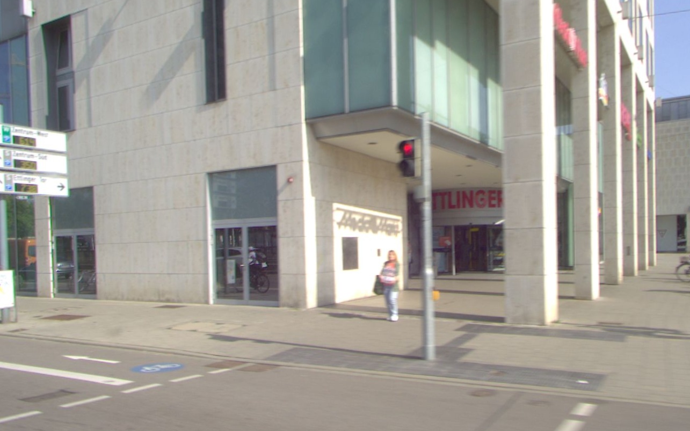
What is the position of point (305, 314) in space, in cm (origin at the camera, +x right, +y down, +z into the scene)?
(-95, 229, 1266)

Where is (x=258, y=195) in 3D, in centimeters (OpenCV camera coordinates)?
(-229, -51, 1428)

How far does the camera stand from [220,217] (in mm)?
14981

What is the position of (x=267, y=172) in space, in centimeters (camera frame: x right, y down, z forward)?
(-200, -107, 1411)

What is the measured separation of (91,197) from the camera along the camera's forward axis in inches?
710

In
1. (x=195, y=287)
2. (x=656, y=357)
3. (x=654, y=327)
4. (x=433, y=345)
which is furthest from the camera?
(x=195, y=287)

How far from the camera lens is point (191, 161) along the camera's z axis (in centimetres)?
1546

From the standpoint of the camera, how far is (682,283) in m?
19.2

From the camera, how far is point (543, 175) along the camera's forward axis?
1040cm

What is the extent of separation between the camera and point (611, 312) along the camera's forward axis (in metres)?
12.4

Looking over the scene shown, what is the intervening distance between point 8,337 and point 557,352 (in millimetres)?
11337

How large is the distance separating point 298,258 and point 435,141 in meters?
5.00

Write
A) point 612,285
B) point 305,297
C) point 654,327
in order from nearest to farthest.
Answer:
point 654,327 < point 305,297 < point 612,285

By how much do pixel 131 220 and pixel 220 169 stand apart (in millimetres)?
3901

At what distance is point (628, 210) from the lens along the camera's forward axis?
22.8 metres

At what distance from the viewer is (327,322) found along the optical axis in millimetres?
11461

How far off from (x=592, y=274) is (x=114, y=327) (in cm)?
1247

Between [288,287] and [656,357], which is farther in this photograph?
[288,287]

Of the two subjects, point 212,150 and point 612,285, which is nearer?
point 212,150

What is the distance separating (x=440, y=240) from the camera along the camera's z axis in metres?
26.4

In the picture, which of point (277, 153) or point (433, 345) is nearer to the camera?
point (433, 345)

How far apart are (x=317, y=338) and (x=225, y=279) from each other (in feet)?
35.4

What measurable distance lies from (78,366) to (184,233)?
746cm
